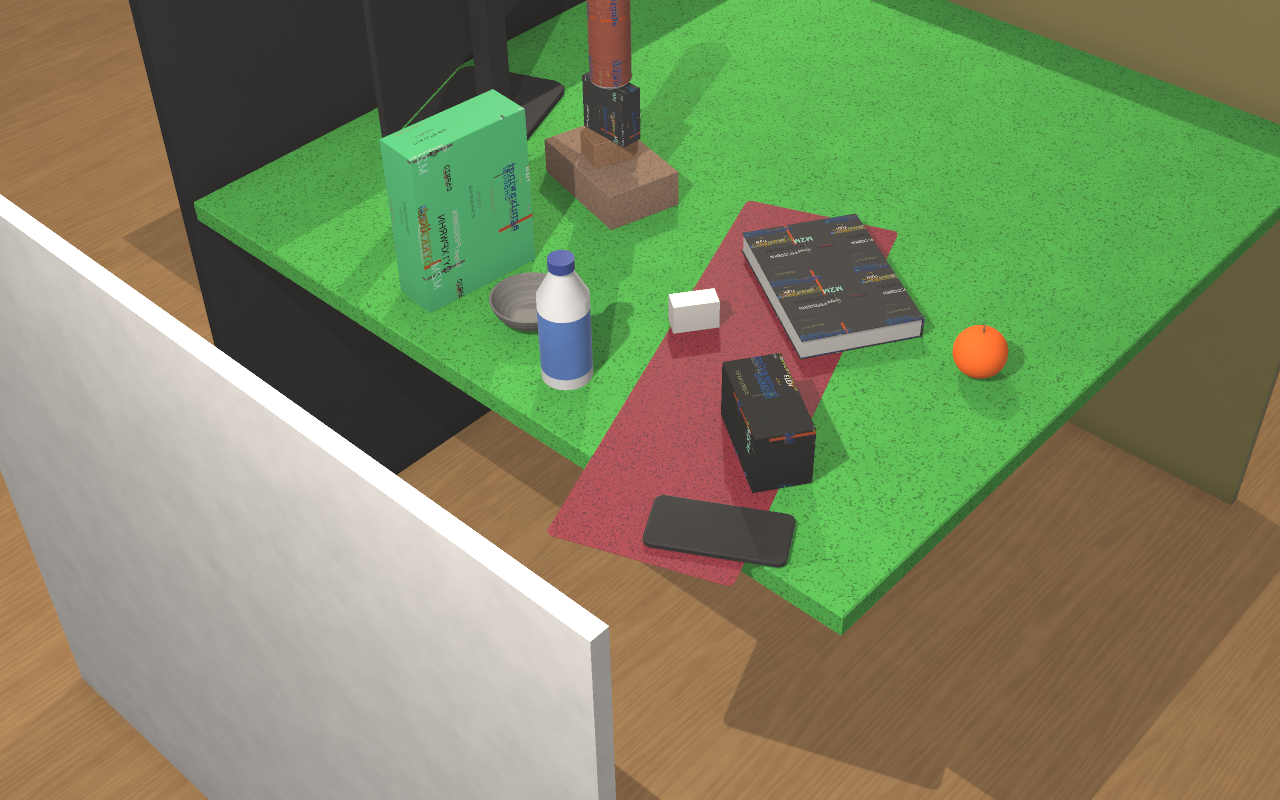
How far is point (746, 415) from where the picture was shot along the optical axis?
1.637 m

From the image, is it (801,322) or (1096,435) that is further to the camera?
(1096,435)

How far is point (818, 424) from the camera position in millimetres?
1741

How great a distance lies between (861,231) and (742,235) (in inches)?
5.98

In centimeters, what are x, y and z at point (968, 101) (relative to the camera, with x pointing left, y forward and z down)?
(-46.8, 224.6, -42.5)

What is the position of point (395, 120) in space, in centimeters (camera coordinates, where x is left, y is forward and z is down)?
(30.6, 197.5, -35.0)

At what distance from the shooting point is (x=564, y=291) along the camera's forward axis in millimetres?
1709

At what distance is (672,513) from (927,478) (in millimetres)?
278

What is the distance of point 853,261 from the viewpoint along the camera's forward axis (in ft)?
6.295

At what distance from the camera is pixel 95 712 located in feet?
7.567

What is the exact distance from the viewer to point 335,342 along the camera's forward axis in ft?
7.906

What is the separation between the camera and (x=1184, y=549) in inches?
99.18

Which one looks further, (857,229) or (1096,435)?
(1096,435)

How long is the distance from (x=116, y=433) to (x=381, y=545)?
1.579 feet

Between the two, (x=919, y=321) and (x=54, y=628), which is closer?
(x=919, y=321)

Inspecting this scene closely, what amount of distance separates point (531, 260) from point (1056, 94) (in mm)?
828

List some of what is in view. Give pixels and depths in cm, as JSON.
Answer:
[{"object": "monitor", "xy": [435, 50], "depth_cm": 203.4}, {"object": "phone", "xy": [719, 531], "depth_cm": 161.0}]

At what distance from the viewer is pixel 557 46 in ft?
7.809
